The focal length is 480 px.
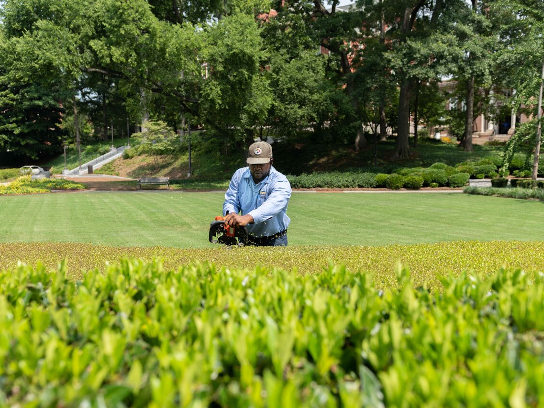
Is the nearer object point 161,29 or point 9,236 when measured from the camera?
point 9,236

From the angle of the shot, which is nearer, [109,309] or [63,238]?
[109,309]

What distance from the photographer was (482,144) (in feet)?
148

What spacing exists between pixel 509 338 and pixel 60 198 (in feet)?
72.1

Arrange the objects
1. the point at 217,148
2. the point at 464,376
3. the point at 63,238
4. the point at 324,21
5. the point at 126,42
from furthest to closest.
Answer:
the point at 217,148, the point at 324,21, the point at 126,42, the point at 63,238, the point at 464,376

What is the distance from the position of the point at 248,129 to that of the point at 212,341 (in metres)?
30.9

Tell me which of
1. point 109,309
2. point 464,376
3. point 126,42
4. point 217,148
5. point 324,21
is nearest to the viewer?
point 464,376

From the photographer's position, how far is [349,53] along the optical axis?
35408mm

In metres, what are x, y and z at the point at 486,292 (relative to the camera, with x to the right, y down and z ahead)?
(1.24, 0.51, 2.75)

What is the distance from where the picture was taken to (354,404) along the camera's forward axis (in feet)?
4.60

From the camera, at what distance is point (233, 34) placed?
2561 centimetres

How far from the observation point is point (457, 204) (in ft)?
62.2

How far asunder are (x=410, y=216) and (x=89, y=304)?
14280 mm

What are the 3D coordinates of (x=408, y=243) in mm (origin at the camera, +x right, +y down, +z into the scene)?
(3011, 867, 10532)

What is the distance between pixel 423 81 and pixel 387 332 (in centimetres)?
3150

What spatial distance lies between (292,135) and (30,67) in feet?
53.9

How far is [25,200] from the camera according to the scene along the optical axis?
2022 centimetres

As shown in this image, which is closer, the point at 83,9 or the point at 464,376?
the point at 464,376

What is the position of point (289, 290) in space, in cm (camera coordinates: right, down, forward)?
(10, 49, 268)

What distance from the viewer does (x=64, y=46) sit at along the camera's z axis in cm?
2464

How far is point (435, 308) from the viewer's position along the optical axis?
2.24m

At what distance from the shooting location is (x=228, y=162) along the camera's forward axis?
129 feet

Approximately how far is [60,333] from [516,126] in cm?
2709
